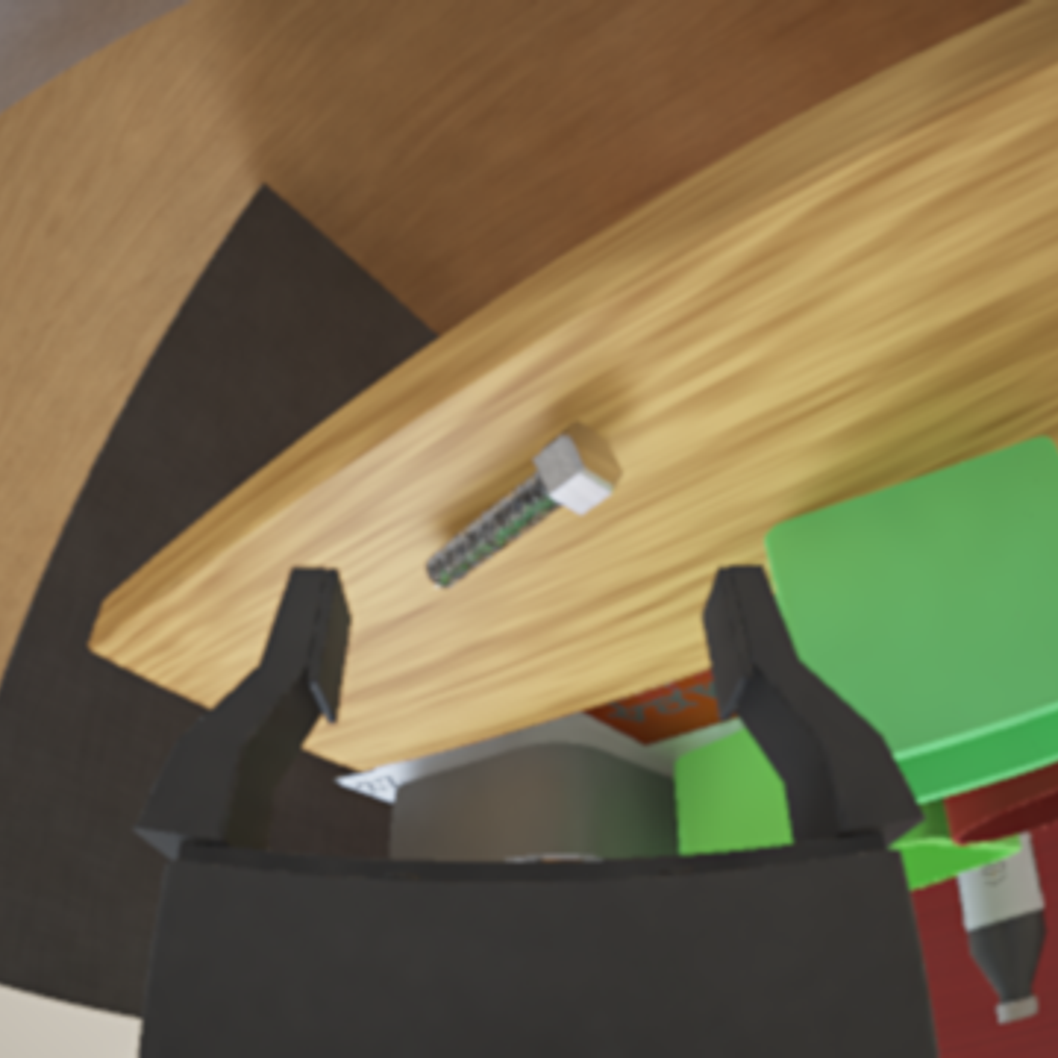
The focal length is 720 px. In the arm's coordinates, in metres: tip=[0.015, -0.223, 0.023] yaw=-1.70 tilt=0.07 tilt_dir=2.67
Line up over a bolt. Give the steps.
Bolt: at (562, 477)
Where the gripper would land: (528, 370)
Error right in the picture: about 0.009 m
Error up in the picture: about -0.019 m
Picture right, in the arm's axes = (cos(yaw), sin(yaw)) = (cos(-1.70), sin(-1.70)) = (-0.129, -0.992)
Picture up, in the arm's axes = (-sin(yaw), cos(yaw)) = (0.992, -0.129)
Move = error right * picture right + error up * picture up = 0.009 * (-0.129, -0.992) + (-0.019) * (0.992, -0.129) = (-0.020, -0.006) m
Target = tip + move = (0.015, -0.223) + (-0.020, -0.006) = (-0.005, -0.229) m
Distance to move = sqrt((-0.020)^2 + (-0.006)^2) = 0.021 m
Lined up to begin with (within 0.02 m)? 0.021 >= 0.02, so no
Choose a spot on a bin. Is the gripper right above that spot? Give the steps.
Bin: at (968, 618)
Where the gripper would land: (528, 370)
Error right in the picture: about 0.118 m
Error up in the picture: about -0.034 m
Picture right, in the arm's axes = (cos(yaw), sin(yaw)) = (cos(-1.70), sin(-1.70)) = (-0.129, -0.992)
Picture up, in the arm's axes = (-sin(yaw), cos(yaw)) = (0.992, -0.129)
Move = error right * picture right + error up * picture up = 0.118 * (-0.129, -0.992) + (-0.034) * (0.992, -0.129) = (-0.049, -0.113) m
Target = tip + move = (0.015, -0.223) + (-0.049, -0.113) = (-0.034, -0.336) m
Distance to move = sqrt((-0.049)^2 + (-0.113)^2) = 0.123 m
Lined up (within 0.02 m)? 0.123 >= 0.02, so no
